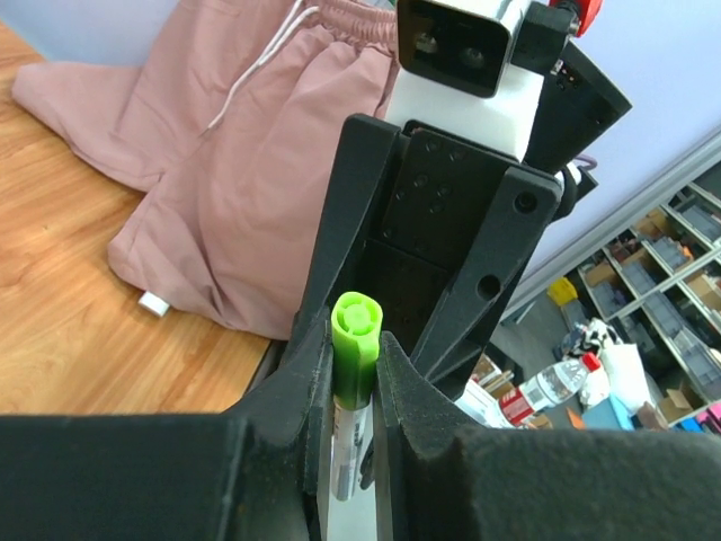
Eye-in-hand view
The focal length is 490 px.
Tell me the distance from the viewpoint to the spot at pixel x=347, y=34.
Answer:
Somewhere near 49.9 cm.
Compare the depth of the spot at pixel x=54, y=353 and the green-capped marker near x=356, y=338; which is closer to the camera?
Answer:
That would be the green-capped marker near x=356, y=338.
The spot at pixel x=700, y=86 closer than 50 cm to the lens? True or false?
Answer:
false
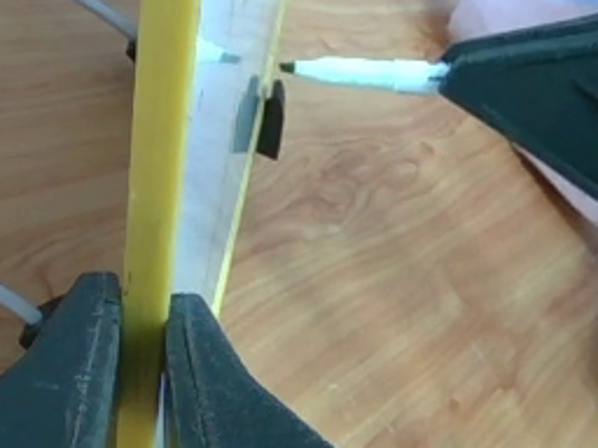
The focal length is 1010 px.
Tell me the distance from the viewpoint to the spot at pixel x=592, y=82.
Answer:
Somewhere near 29.4 cm.
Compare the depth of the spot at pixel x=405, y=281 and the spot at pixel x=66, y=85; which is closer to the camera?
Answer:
That would be the spot at pixel x=66, y=85.
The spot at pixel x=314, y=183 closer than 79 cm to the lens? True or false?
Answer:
true
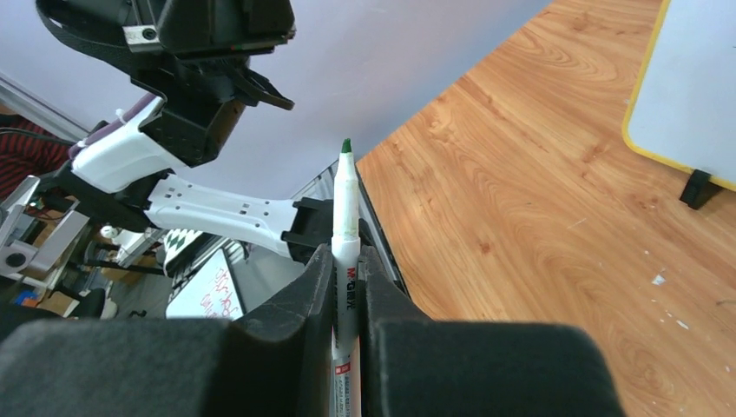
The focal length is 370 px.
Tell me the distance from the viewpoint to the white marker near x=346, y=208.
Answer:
Somewhere near 12.2 cm.
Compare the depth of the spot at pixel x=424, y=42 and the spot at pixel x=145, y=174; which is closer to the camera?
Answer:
That would be the spot at pixel x=145, y=174.
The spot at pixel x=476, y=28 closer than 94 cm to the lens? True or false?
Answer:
true
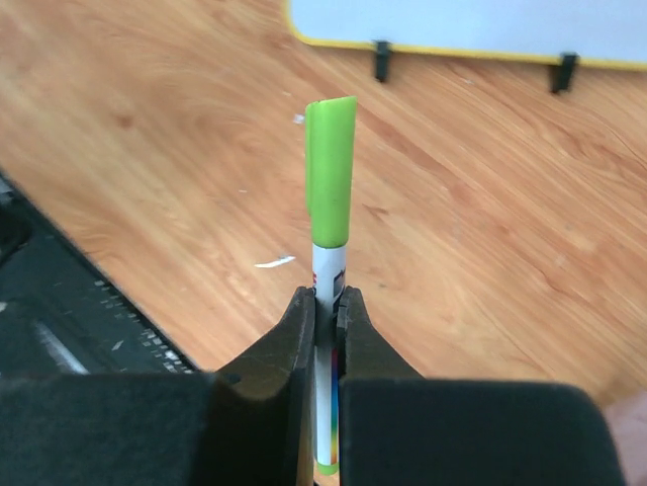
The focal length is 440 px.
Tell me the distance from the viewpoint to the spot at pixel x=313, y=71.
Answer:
Somewhere near 41.5 cm.
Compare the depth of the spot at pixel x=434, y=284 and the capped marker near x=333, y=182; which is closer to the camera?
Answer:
That would be the capped marker near x=333, y=182.
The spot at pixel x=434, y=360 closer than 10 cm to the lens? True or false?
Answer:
false
